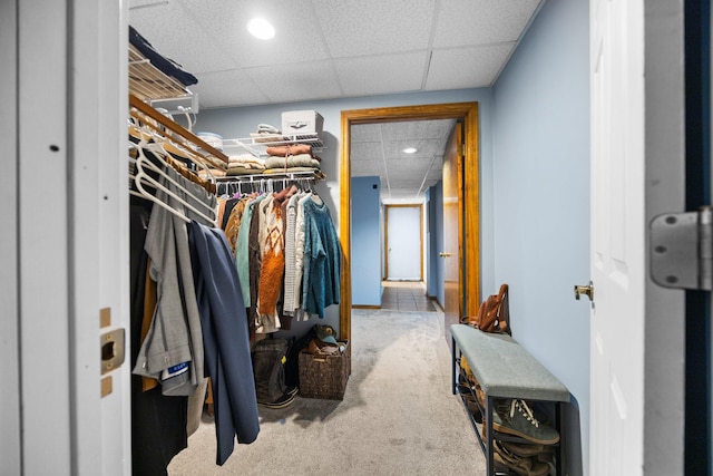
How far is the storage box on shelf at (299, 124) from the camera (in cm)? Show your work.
Endpoints: (281, 124), (323, 124)
Actual size ≈ 33.2 cm
Size in pixels = 323 − 281 = 42 px
Focal length ≈ 260 px
Distance = focal length × actual size ÷ size in pixels = 260 × 33.2 ÷ 42 = 205.5 cm
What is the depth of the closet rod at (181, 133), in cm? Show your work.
Endpoints: (129, 96), (226, 164)
Actual size ≈ 40.4 cm
Size in pixels = √((226 − 129)² + (164 − 96)²) = 118 px
Distance = focal length × actual size ÷ size in pixels = 260 × 40.4 ÷ 118 = 89.0 cm
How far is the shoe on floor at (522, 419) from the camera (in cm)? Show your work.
Endpoints: (492, 413), (559, 434)
Actual size ≈ 31.5 cm
Size in pixels = √((559 − 492)² + (434 − 413)²) = 70 px
Distance = focal length × actual size ÷ size in pixels = 260 × 31.5 ÷ 70 = 117.0 cm
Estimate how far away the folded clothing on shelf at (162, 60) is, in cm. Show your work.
Endpoints: (128, 31), (195, 85)
Actual size ≈ 29.6 cm
Size in pixels = √((195 − 128)² + (85 − 31)²) = 86 px
Distance = focal length × actual size ÷ size in pixels = 260 × 29.6 ÷ 86 = 89.5 cm
